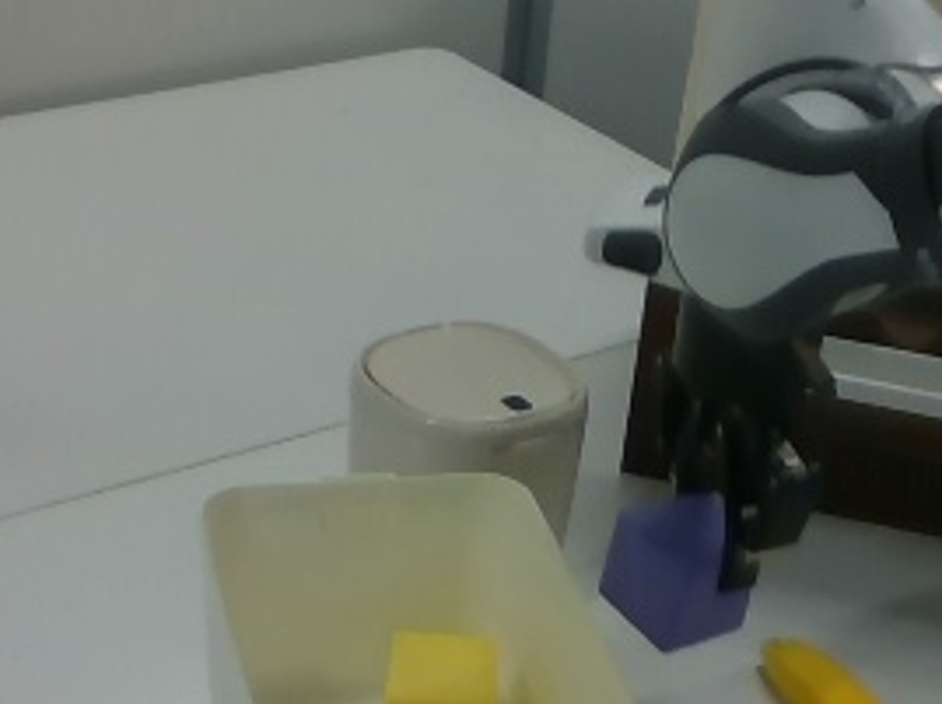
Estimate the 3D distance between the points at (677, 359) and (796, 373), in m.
0.06
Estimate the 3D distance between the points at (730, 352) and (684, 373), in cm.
3.4
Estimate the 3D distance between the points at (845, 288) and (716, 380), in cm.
20.9
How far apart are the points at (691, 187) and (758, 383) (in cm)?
19.4
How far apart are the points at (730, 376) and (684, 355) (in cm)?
2.9
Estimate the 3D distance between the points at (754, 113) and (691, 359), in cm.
21.6
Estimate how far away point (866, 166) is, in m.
0.83
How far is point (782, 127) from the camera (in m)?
0.86
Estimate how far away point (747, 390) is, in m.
1.07
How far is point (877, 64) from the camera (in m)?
0.94
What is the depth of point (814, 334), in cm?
105.9
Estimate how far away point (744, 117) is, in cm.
88.0
